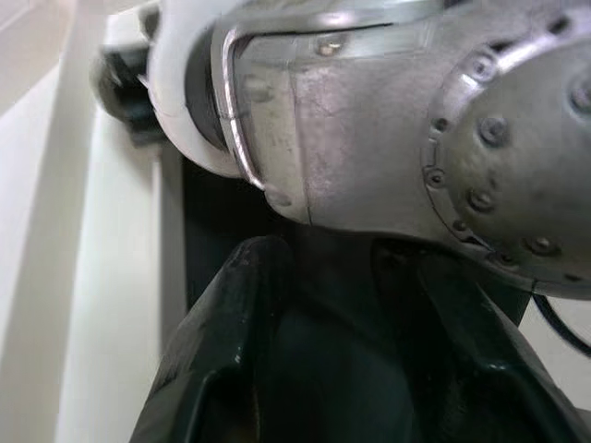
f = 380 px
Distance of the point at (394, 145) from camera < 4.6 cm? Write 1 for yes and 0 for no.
0
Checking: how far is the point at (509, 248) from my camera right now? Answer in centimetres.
6.9
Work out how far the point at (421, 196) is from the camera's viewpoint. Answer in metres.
0.073
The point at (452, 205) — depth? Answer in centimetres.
7.1
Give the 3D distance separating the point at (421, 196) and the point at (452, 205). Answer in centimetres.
0.6
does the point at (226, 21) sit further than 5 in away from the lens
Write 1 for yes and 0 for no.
0
